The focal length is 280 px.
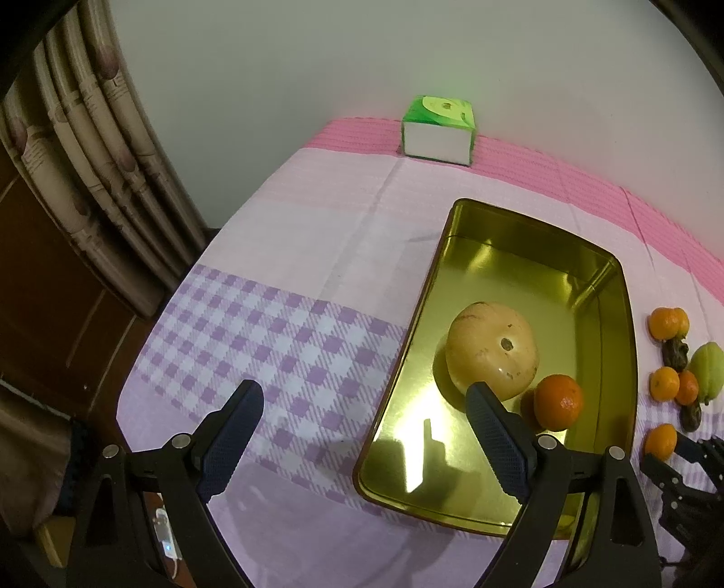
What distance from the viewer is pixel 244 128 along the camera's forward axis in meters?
0.525

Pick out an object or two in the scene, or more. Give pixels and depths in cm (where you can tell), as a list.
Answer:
- gold tin (611, 316)
- small orange (558, 401): 13.8 cm
- pale round fruit (491, 351): 14.4 cm

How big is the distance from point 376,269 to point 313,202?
12.6 cm

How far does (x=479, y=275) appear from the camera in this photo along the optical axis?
0.230m

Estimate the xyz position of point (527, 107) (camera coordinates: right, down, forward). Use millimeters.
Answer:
(265, -319, 300)

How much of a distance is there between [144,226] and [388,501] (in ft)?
3.300

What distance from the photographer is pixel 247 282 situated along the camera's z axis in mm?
246

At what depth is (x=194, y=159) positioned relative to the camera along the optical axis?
66.0cm

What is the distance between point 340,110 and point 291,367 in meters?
0.481

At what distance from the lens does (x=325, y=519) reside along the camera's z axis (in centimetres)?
14.2

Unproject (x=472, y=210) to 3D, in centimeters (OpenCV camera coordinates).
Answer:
(9.6, -8.4, 22.0)

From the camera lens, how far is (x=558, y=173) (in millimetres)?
321

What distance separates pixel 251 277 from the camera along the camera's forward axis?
249mm

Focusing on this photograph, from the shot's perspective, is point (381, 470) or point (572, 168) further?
point (572, 168)

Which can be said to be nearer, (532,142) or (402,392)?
(402,392)

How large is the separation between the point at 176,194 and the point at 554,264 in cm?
107.3

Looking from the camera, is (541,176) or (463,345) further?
(541,176)

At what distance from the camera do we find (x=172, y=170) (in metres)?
0.714
